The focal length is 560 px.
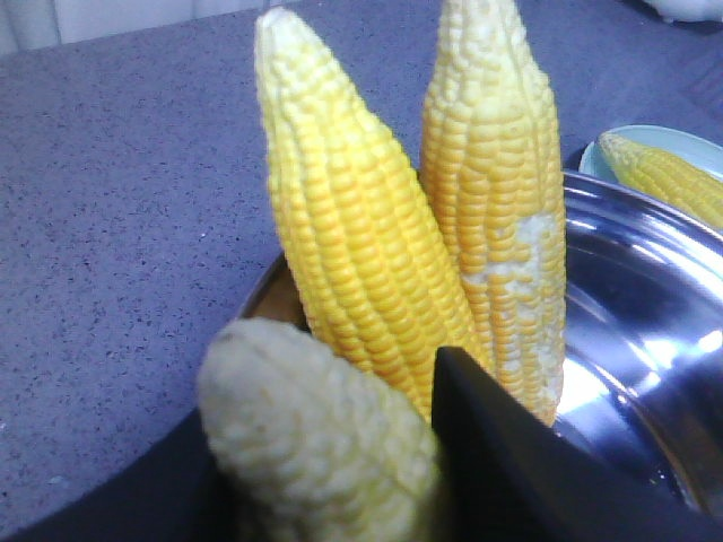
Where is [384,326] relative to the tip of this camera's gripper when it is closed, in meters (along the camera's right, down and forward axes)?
(0.009, -0.009, 0.029)

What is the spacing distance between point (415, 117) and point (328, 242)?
0.340m

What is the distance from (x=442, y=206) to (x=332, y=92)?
0.187 feet

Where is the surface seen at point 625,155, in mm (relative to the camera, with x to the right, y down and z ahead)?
(203, -68, 415)

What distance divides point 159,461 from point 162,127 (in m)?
0.349

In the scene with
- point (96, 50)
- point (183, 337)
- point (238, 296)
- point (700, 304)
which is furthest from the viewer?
point (96, 50)

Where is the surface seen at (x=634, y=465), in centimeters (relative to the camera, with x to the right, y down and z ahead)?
(12.9, 10.0, 25.6)

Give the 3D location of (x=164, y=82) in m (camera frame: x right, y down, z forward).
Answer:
(-0.139, -0.123, 0.419)

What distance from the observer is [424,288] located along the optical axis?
15.1cm

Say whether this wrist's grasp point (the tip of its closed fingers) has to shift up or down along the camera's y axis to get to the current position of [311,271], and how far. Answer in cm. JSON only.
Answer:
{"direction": "up", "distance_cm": 2.3}

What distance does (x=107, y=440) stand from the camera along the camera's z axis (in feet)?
0.860

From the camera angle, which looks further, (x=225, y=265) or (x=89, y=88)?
(x=89, y=88)

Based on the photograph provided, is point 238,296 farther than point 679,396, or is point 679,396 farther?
point 238,296

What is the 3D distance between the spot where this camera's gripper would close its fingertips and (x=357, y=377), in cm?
3.1

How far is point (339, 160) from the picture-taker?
0.445 feet

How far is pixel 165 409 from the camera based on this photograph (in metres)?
0.276

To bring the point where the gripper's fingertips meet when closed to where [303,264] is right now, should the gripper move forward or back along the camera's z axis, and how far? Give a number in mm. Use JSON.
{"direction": "forward", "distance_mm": 30}

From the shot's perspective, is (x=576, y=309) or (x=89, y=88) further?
(x=89, y=88)

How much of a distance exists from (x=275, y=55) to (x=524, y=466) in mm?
103

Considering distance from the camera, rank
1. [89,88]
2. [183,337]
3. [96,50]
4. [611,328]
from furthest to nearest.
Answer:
1. [96,50]
2. [89,88]
3. [183,337]
4. [611,328]

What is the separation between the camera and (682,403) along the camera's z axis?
0.247 metres

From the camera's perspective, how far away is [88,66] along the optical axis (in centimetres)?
41.2

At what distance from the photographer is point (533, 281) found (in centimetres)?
18.2

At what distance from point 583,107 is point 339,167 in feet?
1.484

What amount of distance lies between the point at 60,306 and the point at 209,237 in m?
0.089

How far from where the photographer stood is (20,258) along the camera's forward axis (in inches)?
12.16

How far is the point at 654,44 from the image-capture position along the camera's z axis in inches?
24.57
